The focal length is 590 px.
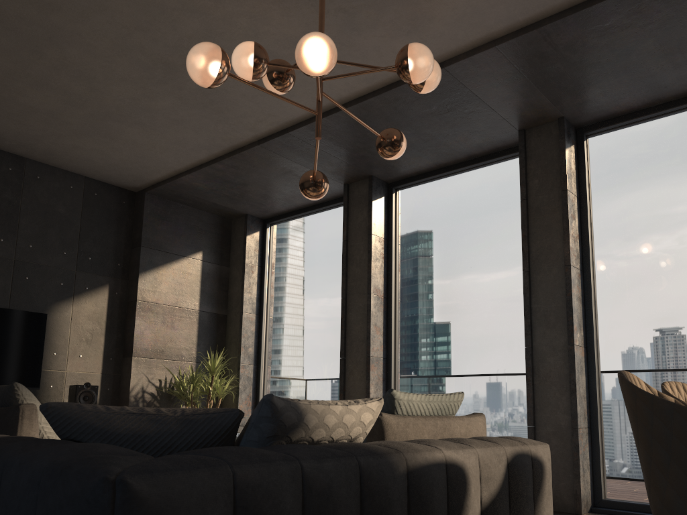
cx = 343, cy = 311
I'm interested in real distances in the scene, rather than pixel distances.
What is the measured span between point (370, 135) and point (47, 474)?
4346 millimetres

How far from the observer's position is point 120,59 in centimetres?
409

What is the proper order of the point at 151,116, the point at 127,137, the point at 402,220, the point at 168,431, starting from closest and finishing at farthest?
the point at 168,431, the point at 151,116, the point at 127,137, the point at 402,220

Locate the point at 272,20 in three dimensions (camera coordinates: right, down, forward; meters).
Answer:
(-0.44, -1.80, 3.65)

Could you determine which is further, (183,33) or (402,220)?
(402,220)

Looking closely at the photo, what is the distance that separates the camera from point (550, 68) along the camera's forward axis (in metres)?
4.01

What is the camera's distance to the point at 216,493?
1184 mm

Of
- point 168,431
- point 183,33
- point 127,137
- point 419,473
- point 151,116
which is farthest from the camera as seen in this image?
point 127,137

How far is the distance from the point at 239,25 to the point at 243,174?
90.4 inches

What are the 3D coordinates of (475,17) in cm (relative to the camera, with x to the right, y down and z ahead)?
(80, -178, 359)

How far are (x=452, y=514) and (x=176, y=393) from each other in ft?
16.9

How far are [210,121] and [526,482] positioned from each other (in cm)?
397

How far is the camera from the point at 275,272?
710 centimetres

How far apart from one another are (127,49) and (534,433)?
3.97 metres

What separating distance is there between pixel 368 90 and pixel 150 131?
2.01m

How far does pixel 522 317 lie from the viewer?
195 inches

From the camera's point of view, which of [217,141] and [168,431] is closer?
[168,431]

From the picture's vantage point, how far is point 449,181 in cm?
564

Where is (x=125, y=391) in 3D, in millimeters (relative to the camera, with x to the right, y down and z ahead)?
(-2268, 836, 6173)

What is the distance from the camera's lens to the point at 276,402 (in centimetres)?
158

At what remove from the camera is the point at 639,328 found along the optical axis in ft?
14.3

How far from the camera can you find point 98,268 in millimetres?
6198

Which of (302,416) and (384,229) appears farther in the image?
(384,229)
